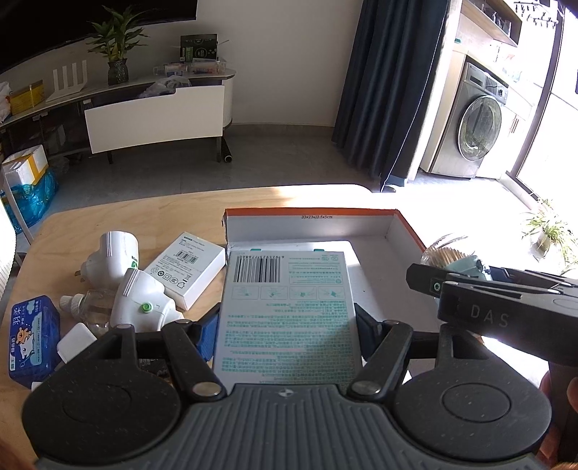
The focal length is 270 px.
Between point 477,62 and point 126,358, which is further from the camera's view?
point 477,62

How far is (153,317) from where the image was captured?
0.196 m

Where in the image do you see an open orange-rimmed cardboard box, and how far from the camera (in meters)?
(397, 231), 0.338 meters

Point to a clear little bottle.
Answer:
(83, 304)

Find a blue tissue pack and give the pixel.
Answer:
[33,340]

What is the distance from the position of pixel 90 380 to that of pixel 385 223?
14.15 inches

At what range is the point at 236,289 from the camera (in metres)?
0.131

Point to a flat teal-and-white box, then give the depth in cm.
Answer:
(289, 307), 12.5 cm

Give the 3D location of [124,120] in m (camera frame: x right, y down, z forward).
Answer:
(-0.637, -0.495, 0.834)

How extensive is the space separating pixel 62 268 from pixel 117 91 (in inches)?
38.96

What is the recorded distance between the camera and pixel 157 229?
1.067 ft

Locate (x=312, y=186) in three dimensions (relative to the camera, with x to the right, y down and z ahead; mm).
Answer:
(43, -102, 445)

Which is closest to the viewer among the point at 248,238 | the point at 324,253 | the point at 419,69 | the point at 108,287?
the point at 324,253

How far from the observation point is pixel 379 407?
0.169 ft

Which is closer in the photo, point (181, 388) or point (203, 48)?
point (181, 388)

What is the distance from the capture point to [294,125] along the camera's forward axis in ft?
5.085

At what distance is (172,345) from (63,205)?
1.257 metres

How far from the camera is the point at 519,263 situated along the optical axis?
1083 millimetres

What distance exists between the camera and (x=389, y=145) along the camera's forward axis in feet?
3.825

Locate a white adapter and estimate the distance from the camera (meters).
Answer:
(76, 342), 0.171 meters

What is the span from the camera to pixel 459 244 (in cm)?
15.9

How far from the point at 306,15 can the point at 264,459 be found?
5.328ft

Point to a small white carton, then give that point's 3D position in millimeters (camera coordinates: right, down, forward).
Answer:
(188,269), at (-97, 22, 253)
